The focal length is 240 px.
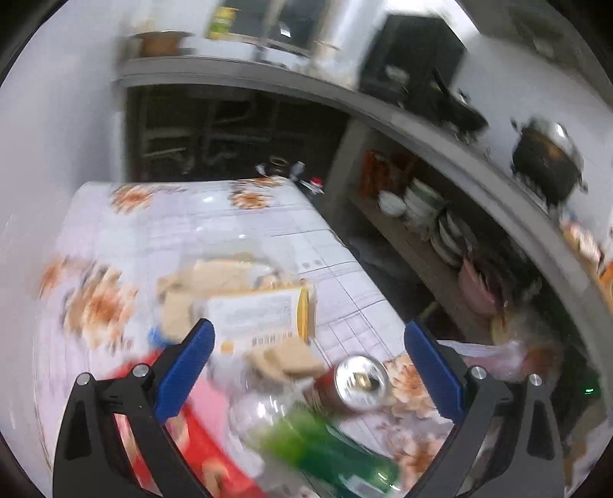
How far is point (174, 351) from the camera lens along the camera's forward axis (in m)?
0.079

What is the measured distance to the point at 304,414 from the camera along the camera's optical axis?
173 millimetres

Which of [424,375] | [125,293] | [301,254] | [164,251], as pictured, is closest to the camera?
[424,375]

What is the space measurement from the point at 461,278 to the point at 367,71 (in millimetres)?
1196

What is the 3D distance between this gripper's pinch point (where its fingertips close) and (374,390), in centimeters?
11.8

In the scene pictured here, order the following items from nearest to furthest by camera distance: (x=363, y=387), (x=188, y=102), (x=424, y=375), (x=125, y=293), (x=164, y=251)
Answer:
(x=424, y=375), (x=363, y=387), (x=125, y=293), (x=164, y=251), (x=188, y=102)

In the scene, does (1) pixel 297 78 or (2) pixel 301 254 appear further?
(1) pixel 297 78

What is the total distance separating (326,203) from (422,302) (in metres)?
0.724

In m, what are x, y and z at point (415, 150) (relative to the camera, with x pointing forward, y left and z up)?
(0.665, -0.358, 0.357)

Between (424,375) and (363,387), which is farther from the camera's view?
(363,387)

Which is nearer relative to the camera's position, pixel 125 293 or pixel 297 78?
pixel 125 293

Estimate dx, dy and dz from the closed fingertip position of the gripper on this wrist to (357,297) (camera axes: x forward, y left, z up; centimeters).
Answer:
(25.6, -8.5, -3.0)

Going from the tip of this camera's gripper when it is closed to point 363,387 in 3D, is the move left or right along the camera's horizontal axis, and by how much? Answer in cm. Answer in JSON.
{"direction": "right", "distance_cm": 5.1}

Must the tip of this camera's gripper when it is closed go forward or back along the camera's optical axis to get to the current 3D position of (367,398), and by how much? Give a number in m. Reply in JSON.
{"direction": "forward", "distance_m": 0.046}

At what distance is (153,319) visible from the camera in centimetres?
24.5

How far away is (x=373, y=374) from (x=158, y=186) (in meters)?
0.545

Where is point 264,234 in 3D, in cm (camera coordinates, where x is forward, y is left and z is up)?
(43.4, 7.9, 4.5)

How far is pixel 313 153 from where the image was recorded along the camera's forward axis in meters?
1.450

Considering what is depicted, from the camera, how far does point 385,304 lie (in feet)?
1.292

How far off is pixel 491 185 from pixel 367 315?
478 mm

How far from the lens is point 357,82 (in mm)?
958

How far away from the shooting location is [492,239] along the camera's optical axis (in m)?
0.777

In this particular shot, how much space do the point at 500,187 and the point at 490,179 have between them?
33 mm

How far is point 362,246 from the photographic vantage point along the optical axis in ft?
4.266

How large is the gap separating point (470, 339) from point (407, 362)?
0.500m

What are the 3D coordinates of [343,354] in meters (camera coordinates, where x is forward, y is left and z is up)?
(0.301, -0.050, -0.132)

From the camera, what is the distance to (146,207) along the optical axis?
38.3 centimetres
